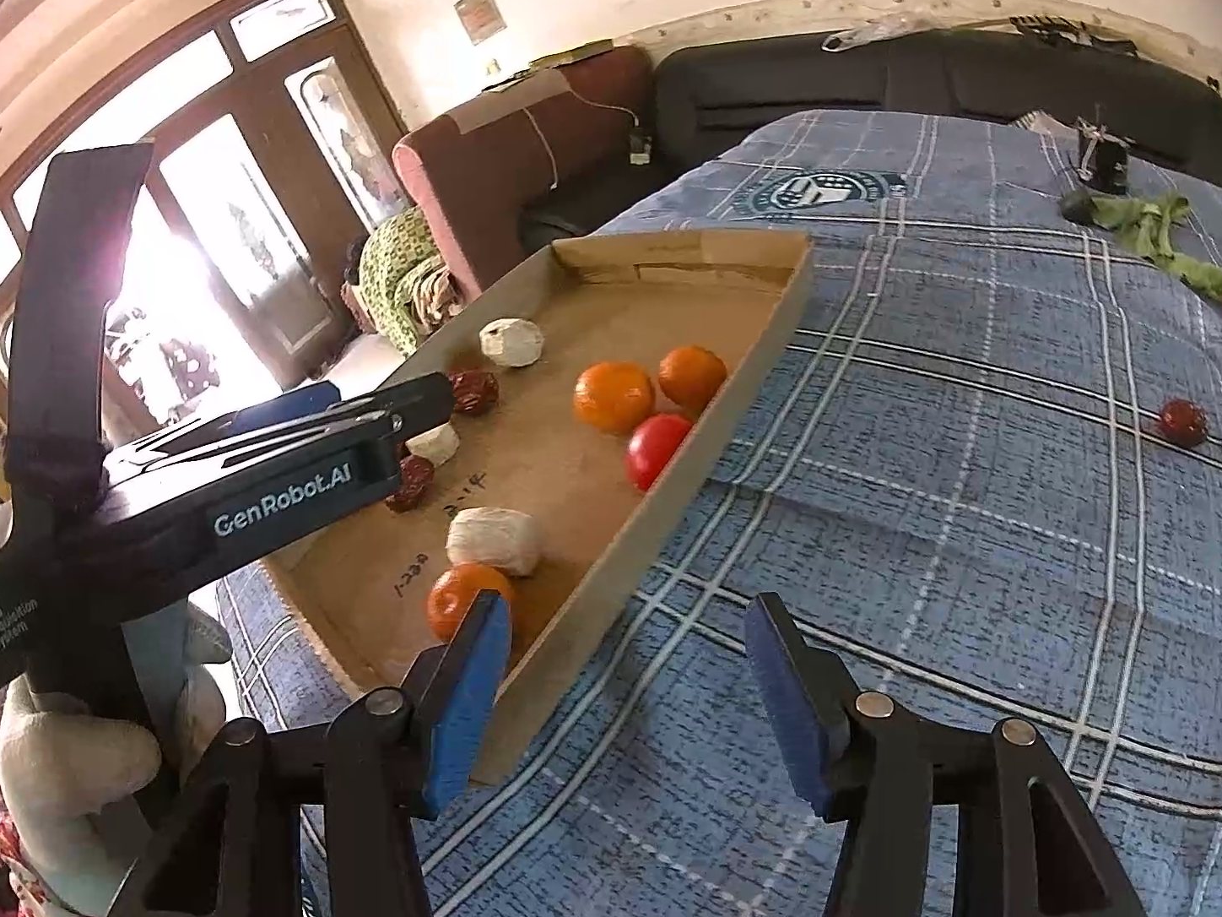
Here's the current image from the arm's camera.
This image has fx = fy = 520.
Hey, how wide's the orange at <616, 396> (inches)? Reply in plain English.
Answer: My estimate is 1.4 in.
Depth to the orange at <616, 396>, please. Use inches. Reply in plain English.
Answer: That's 8.6 in.
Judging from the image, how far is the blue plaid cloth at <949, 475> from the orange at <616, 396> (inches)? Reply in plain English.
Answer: I'd say 5.5 in.
